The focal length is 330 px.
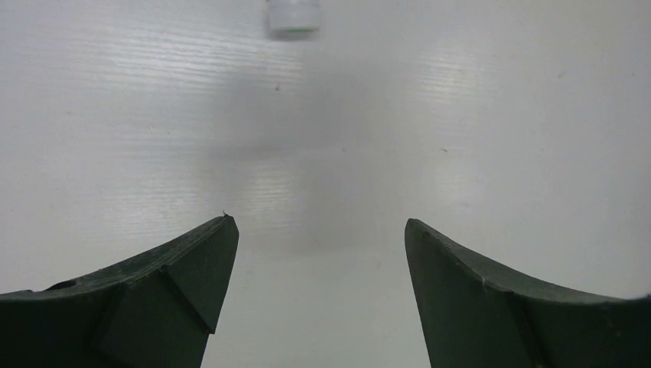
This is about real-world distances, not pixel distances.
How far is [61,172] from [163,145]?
66mm

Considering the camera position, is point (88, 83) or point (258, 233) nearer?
point (88, 83)

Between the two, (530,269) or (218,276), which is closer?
(218,276)

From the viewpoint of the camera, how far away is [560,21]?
278 mm

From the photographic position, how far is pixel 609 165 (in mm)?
340

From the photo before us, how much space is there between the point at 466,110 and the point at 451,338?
23.2 cm

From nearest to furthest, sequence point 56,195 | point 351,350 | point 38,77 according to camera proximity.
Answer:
point 38,77
point 56,195
point 351,350

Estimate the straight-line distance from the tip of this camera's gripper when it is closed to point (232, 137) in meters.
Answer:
0.122

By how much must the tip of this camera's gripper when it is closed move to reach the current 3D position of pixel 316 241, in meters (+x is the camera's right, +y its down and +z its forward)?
(-0.006, 0.029, 0.129)

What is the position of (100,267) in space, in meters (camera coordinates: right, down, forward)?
(-0.167, 0.058, 0.240)

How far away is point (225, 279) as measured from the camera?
0.440 ft

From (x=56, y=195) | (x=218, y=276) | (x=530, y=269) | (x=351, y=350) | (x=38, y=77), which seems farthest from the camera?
(x=530, y=269)

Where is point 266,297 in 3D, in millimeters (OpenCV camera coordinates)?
(-54, 93, 282)

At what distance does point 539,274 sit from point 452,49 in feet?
0.857

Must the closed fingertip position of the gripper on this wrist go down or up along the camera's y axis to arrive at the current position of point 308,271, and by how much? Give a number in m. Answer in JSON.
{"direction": "down", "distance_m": 0.055}

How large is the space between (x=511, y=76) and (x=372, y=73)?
12.7 centimetres

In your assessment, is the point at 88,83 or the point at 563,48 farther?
the point at 563,48

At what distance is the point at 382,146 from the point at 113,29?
0.198 meters

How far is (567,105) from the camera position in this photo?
305 mm

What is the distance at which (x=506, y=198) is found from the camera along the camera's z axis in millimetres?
318

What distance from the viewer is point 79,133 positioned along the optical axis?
213mm

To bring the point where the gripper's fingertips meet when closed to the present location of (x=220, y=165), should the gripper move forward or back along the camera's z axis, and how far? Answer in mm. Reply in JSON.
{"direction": "forward", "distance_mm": 92}

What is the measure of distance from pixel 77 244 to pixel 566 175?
42.8cm

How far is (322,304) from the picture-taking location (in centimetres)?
29.9

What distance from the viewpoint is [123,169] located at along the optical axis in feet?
0.741

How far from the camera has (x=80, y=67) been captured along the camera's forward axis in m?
0.203

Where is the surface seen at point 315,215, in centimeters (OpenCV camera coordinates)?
(-1.2, 2.3, 27.2)
